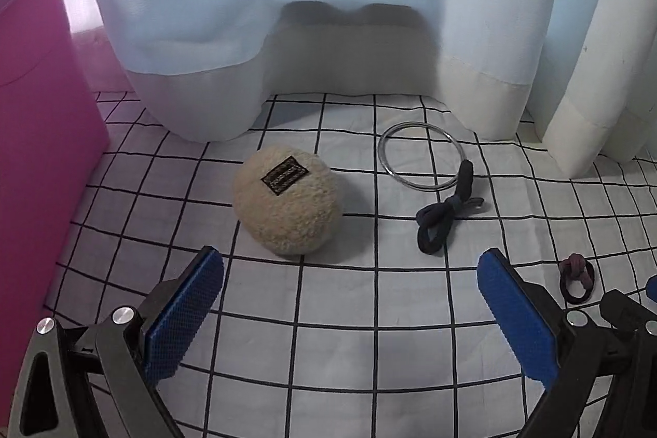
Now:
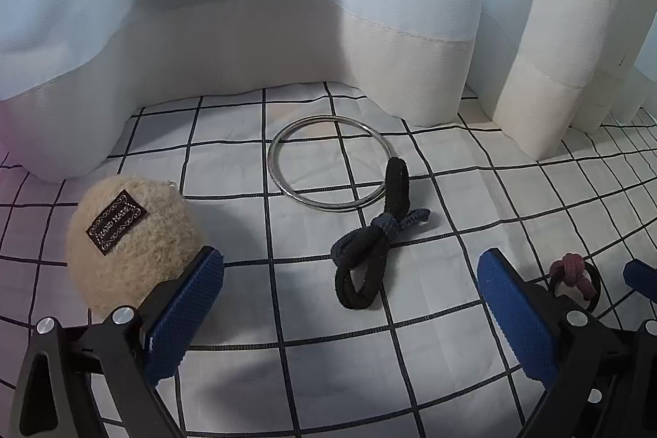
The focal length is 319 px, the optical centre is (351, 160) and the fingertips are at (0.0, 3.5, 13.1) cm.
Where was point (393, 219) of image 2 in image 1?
[459, 200]
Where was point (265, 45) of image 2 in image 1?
[380, 63]
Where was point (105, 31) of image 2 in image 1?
[261, 36]
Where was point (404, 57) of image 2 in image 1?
[481, 90]
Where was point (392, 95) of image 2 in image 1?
[469, 115]
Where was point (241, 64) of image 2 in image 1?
[360, 74]
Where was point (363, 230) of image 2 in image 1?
[438, 204]
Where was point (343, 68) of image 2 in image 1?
[435, 88]
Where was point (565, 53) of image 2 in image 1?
[596, 101]
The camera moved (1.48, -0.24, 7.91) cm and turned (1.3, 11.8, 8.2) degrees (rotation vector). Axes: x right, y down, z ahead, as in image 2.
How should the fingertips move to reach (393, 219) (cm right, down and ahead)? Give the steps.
In image 1: (459, 200)
Lens distortion: small
With the camera's turn undone = (459, 200) rotated by (-1.3, -11.8, -8.2) degrees = (395, 195)
Disparity in y = 195 − 219 = -24 px
Pixels from centre = 195 − 160 = 35 px
Depth = (focal length × move down − pixels from centre × move ahead) / disparity = (319 × (-0.24) − 35 × 7.91) / (-24) = (-76.56 − 276.85) / (-24) = -353.41 / (-24) = 14.7 cm
Right of the camera = (x − centre x) × depth / focal length = (393 − 351) × 14.7 / 319 = 1.9 cm
Down from the camera = (y − centre y) × depth / focal length = (219 − 160) × 14.7 / 319 = 2.7 cm
From the fingertips = (right, down, depth) − fingertips = (1.9, 2.7, 14.7) − (0.0, 3.5, 13.1) = (1.9, -0.8, 1.6) cm
Would closing now pinch that exact spot? no
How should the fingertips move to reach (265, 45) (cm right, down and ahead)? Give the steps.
In image 1: (380, 63)
Lens distortion: too large to triangulate
Depth ≈ 20.6 cm
Right of the camera ≈ -5.9 cm
Down from the camera ≈ -7.9 cm
From the fingertips = (right, down, depth) − fingertips = (-5.9, -7.9, 20.6) − (0.0, 3.5, 13.1) = (-5.9, -11.4, 7.5) cm
Would closing now pinch that exact spot? no
